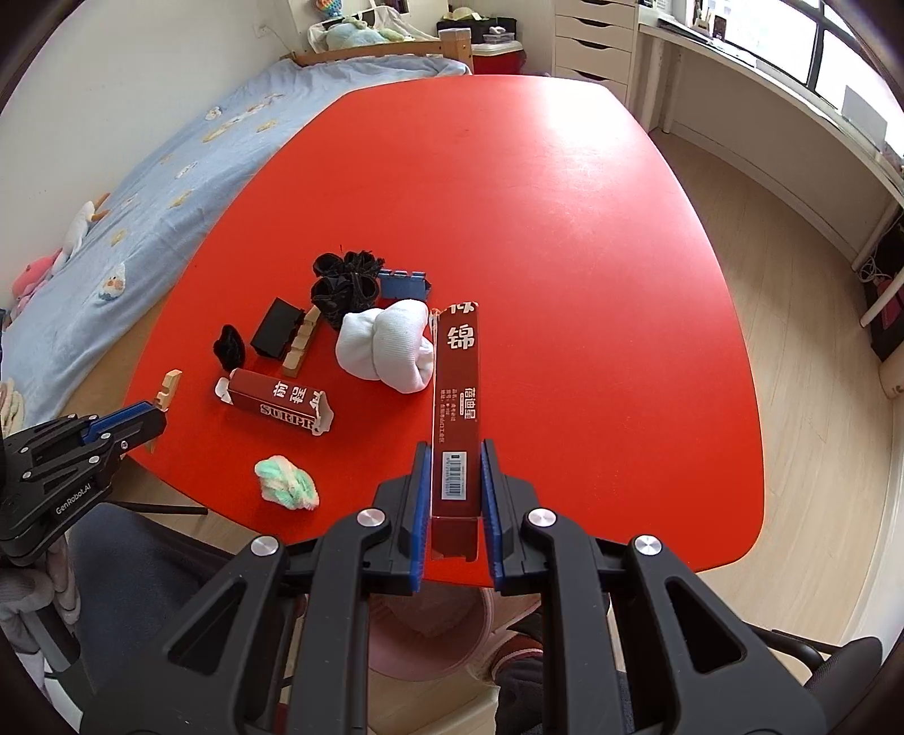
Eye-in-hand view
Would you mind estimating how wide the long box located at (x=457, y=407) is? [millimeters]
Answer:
roughly 16 mm
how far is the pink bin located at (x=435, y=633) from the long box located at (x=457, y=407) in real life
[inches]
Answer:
roughly 21.6 in
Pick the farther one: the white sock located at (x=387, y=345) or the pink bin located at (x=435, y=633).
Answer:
the pink bin
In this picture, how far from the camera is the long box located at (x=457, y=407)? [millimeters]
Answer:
roughly 120 mm
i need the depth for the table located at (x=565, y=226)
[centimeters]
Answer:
roughly 25.1 cm
